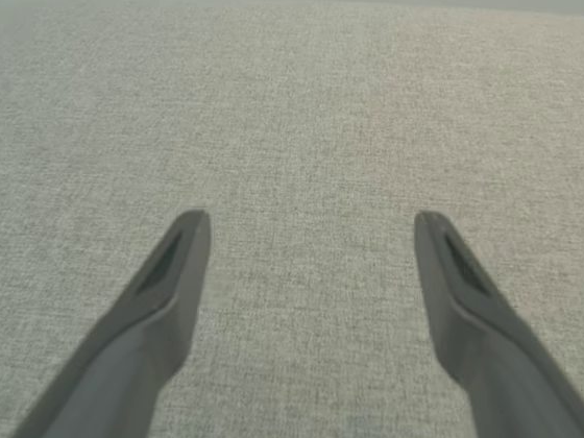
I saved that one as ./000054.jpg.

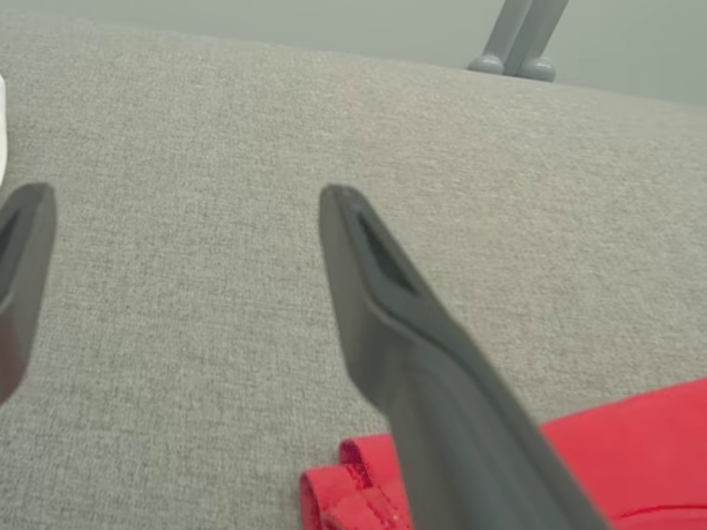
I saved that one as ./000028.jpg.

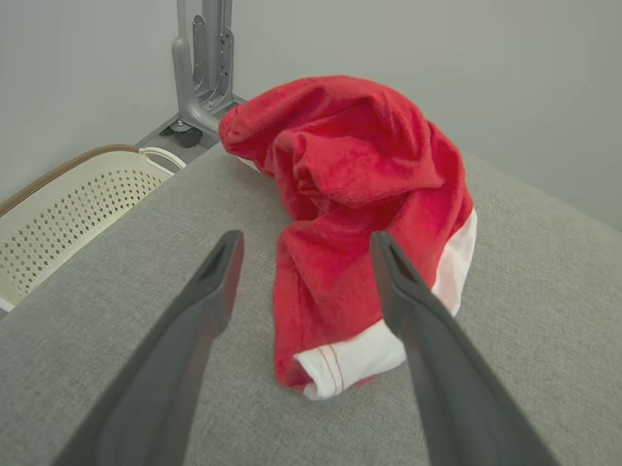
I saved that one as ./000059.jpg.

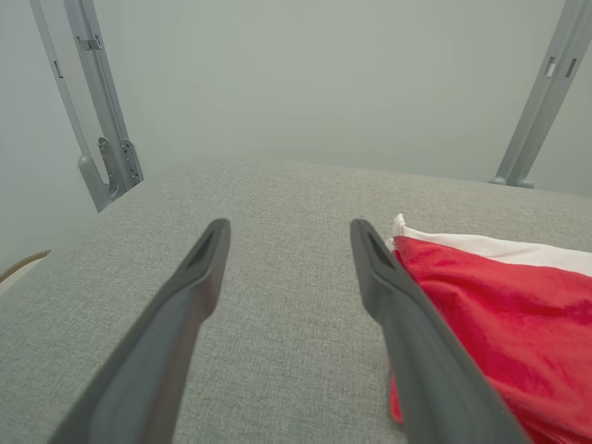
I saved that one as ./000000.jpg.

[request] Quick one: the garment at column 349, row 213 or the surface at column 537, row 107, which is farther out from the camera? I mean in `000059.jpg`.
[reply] surface at column 537, row 107
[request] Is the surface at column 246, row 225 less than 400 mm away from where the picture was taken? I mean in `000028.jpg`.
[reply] Yes.
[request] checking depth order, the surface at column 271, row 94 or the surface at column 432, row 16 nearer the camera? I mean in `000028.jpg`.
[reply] surface at column 271, row 94
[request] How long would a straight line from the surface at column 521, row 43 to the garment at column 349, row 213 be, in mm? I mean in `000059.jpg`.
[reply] 539
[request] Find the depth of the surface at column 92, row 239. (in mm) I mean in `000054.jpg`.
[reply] 197
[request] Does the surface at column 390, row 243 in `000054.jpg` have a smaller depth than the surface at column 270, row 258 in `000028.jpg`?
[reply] Yes.
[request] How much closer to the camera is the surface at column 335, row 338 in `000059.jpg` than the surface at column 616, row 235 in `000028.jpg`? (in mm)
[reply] 168
